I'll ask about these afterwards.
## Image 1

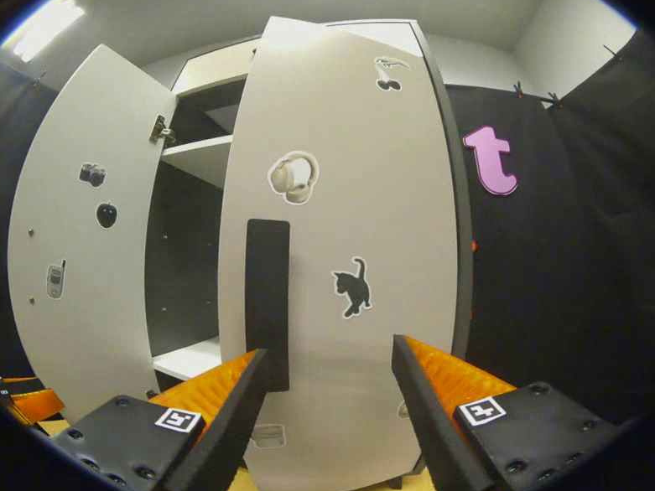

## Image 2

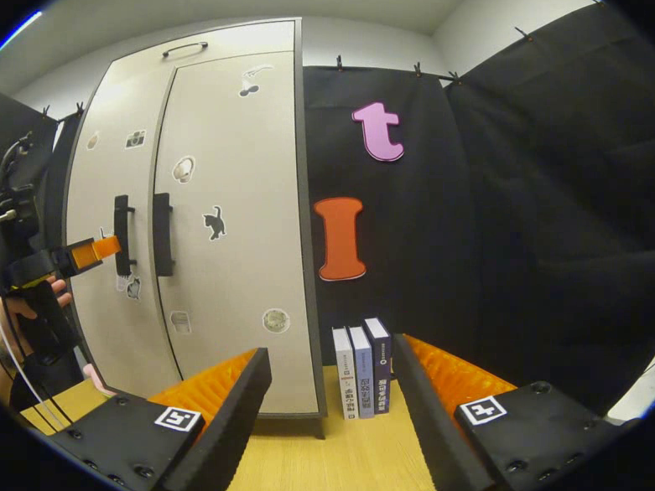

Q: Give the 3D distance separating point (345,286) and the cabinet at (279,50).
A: approximately 32.1 inches
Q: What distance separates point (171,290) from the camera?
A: approximately 14.4 inches
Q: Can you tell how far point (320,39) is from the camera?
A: approximately 53.0 inches
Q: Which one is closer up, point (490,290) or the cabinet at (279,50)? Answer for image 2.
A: the cabinet at (279,50)
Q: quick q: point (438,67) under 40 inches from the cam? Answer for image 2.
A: no
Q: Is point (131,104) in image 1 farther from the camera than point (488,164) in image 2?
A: no
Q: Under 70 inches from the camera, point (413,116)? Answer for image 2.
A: yes
